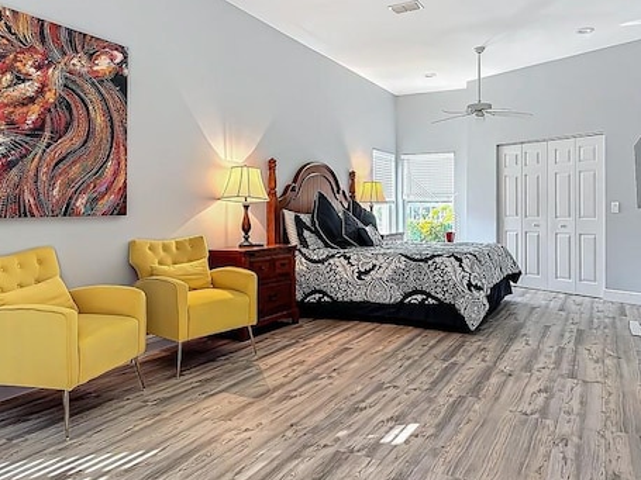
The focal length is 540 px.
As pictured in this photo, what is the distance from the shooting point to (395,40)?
5.91 m

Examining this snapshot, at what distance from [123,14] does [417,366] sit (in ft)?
10.7

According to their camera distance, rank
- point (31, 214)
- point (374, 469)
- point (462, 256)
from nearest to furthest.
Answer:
point (374, 469) < point (31, 214) < point (462, 256)

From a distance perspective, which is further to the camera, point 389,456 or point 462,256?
point 462,256

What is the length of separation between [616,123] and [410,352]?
13.4ft

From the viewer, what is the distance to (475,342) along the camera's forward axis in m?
4.42

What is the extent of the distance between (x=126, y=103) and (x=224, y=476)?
2706 mm

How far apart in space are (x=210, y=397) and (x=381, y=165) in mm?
5512

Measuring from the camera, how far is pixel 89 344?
2.90 meters

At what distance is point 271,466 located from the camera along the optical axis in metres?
2.45

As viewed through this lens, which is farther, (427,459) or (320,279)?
(320,279)

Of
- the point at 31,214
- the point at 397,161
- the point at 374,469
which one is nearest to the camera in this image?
the point at 374,469

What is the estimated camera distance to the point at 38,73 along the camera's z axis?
11.0 feet

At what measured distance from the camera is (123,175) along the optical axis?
156 inches

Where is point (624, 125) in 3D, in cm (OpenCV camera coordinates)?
(357, -134, 605)

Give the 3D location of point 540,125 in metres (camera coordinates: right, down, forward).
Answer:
(2.89, -1.50, 6.87)

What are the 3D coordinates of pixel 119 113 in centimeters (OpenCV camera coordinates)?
(-142, -90, 389)

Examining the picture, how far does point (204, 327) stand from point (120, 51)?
2.03m

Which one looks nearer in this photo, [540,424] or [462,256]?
[540,424]

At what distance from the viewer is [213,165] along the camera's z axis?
15.9 feet

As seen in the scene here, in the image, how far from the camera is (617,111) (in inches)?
240

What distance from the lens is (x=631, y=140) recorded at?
6.01 metres

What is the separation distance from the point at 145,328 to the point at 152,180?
4.09 feet
